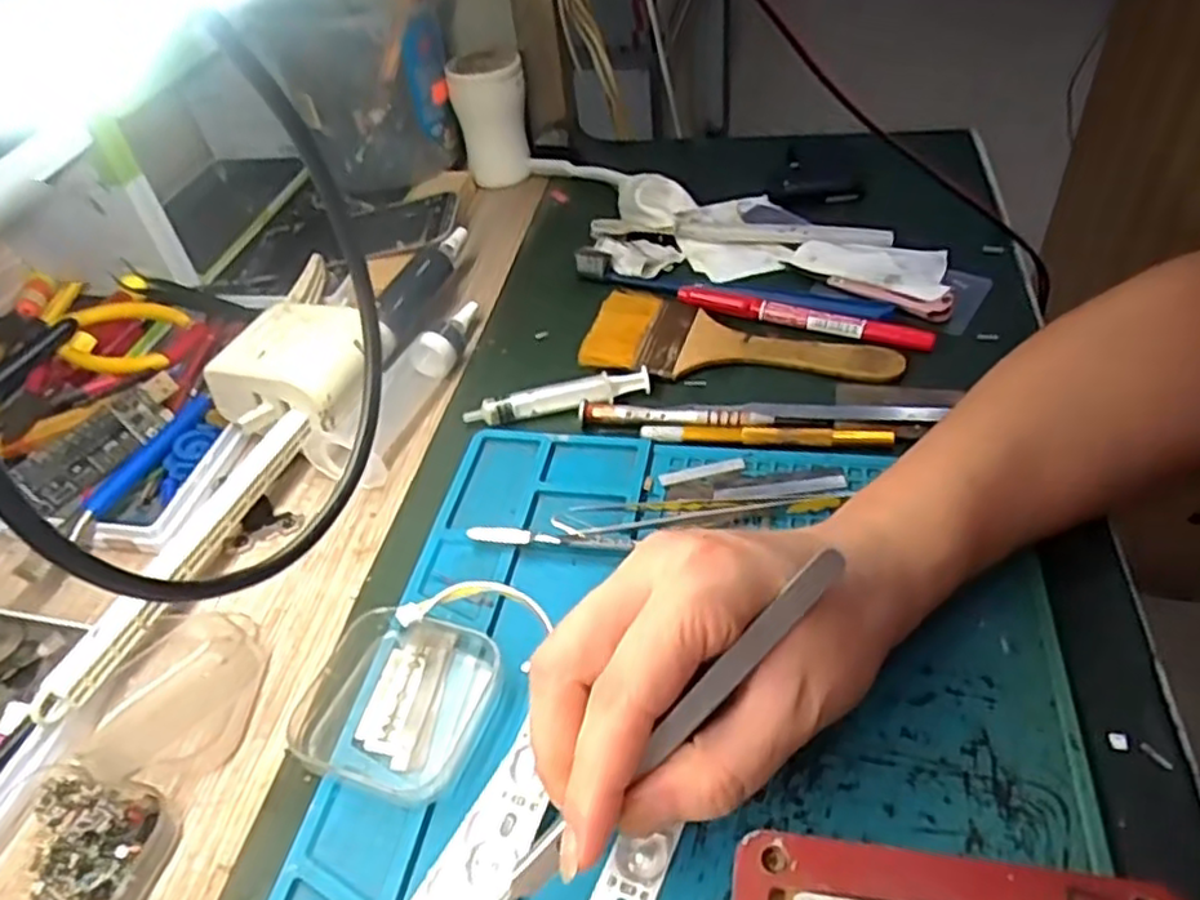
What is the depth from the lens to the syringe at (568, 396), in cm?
40.9
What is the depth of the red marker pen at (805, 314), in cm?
43.9
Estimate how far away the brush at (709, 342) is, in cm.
42.2
